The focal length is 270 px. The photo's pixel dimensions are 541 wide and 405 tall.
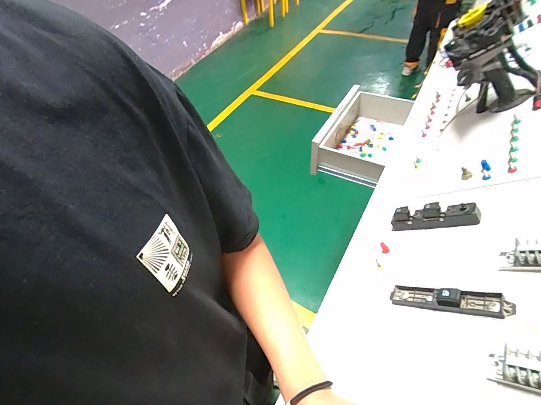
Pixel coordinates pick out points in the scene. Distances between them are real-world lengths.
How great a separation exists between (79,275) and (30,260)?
2.6 cm

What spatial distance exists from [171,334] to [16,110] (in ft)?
0.631

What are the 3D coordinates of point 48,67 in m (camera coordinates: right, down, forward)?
(-0.144, -0.088, 0.178)

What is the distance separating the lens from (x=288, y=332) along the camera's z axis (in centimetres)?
35.9

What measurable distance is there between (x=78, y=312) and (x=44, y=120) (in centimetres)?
12.0

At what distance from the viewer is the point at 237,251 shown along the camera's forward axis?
0.404m

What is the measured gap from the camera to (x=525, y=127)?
0.510 m

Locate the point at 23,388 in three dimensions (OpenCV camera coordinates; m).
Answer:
(-0.135, 0.102, 0.150)

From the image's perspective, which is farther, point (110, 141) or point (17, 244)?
point (110, 141)

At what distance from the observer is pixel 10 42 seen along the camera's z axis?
0.553ft

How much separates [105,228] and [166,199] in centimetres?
6.2

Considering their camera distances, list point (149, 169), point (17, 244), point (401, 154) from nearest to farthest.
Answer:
1. point (17, 244)
2. point (149, 169)
3. point (401, 154)

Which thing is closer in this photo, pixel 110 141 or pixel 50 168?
pixel 50 168

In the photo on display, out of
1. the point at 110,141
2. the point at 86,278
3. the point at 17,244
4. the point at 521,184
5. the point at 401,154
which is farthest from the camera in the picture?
the point at 401,154

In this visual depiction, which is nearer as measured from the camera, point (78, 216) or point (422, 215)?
point (78, 216)

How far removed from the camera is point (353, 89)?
1.057m

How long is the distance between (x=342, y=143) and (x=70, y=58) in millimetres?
985

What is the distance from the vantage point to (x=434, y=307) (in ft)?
1.230

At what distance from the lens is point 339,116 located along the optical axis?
3.160 feet

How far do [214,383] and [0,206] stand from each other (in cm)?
24.7

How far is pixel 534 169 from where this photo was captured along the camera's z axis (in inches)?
16.73

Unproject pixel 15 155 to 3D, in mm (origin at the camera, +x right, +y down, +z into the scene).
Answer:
(-143, -26, 154)

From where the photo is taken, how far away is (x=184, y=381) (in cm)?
24.9
